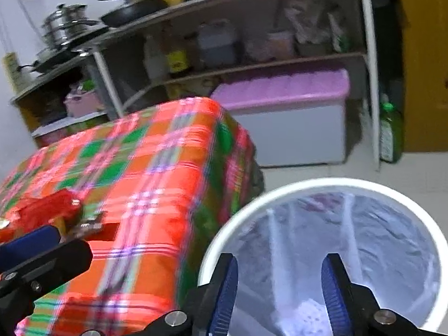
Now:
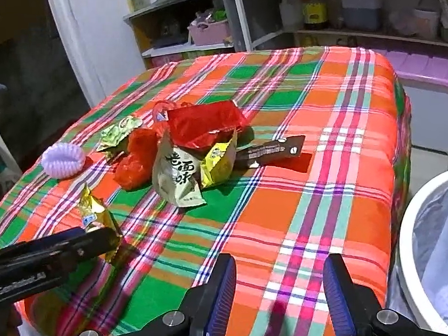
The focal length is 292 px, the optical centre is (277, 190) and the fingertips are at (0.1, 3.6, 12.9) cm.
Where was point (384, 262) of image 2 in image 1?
[164, 305]
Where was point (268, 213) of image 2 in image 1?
[85, 281]
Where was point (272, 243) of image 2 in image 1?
[86, 305]
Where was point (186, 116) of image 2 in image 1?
[32, 211]
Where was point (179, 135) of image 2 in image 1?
[29, 229]
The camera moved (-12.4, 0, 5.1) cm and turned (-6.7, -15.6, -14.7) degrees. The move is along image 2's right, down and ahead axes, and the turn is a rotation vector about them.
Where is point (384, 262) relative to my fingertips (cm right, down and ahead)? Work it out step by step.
Match in image 1: (164, 305)
Lens distortion: too large to triangulate
Estimated depth ≈ 19.1 cm
Right of the camera ≈ 7.5 cm
Down from the camera ≈ 5.1 cm
Offset = (right, down, depth) − fingertips = (7.5, 5.1, 19.1) − (0.1, 3.6, 12.9) = (7.4, 1.5, 6.2) cm
Would closing now pinch that exact spot? no
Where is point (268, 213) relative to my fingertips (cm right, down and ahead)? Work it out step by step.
Match in image 1: (85, 281)
Lens distortion: too large to triangulate
Estimated depth ≈ 23.2 cm
Right of the camera = (x − centre x) × depth ÷ focal length = (268 − 277) × 23.2 ÷ 292 = -0.7 cm
Down from the camera = (y − centre y) × depth ÷ focal length = (213 − 190) × 23.2 ÷ 292 = 1.8 cm
Offset = (right, down, depth) − fingertips = (-0.7, 1.8, 23.2) − (0.1, 3.6, 12.9) = (-0.8, -1.8, 10.3) cm
Would closing now pinch that exact spot? no
